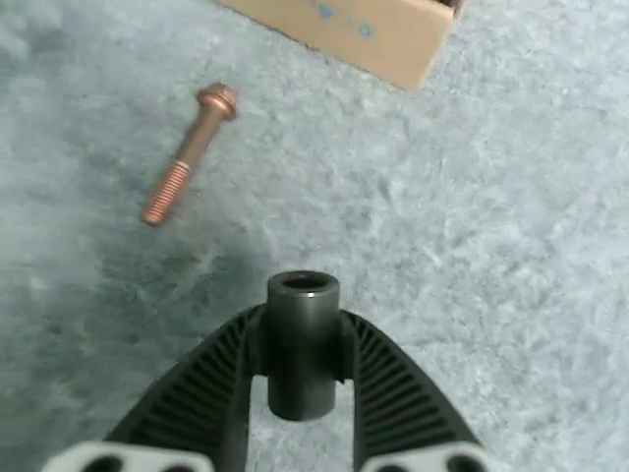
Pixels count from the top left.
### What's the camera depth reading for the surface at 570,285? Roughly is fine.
Approximately 22 cm.

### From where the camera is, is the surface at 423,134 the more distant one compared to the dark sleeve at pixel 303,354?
Yes.

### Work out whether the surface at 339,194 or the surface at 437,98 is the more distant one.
The surface at 437,98.

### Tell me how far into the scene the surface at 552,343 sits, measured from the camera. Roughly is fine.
Approximately 20 cm.

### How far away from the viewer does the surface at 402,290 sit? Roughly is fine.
Approximately 20 cm.

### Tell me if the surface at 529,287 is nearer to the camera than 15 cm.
No.

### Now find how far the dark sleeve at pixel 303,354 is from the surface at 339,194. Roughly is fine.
Approximately 11 cm.

